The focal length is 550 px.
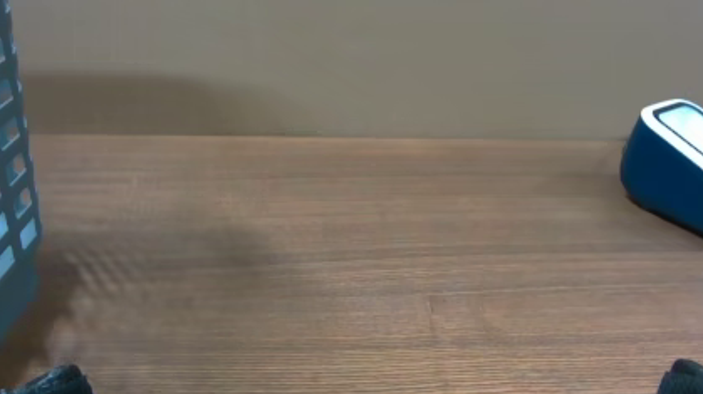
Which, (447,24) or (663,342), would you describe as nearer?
(663,342)

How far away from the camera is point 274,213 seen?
0.481 meters

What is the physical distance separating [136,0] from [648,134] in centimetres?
51.0

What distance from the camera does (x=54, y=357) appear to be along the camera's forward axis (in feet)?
1.079

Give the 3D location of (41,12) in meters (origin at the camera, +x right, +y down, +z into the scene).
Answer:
(-0.316, -0.189, 0.570)

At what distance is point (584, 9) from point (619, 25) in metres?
0.046

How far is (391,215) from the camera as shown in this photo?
0.482 metres

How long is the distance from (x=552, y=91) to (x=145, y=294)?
1.568 feet

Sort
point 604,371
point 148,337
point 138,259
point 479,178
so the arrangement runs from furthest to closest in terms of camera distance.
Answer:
point 479,178 → point 138,259 → point 148,337 → point 604,371

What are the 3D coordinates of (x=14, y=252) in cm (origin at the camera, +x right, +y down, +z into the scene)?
(-20.6, 3.4, 34.1)

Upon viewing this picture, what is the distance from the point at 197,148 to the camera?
592 mm

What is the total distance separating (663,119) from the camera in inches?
18.32

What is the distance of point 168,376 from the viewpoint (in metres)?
0.317

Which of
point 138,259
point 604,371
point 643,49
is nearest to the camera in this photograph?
point 604,371

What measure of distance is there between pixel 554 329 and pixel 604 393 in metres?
0.055

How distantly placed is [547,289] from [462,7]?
1.049ft

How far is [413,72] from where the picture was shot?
1.980 ft

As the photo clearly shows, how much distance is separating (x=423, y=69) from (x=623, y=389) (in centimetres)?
39.4

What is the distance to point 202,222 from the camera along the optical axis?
0.465 metres

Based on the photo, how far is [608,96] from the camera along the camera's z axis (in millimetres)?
617

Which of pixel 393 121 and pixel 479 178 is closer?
pixel 479 178

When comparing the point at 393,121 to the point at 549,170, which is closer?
the point at 549,170

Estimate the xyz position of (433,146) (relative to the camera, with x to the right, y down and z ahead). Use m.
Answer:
(0.093, -0.056, 0.610)
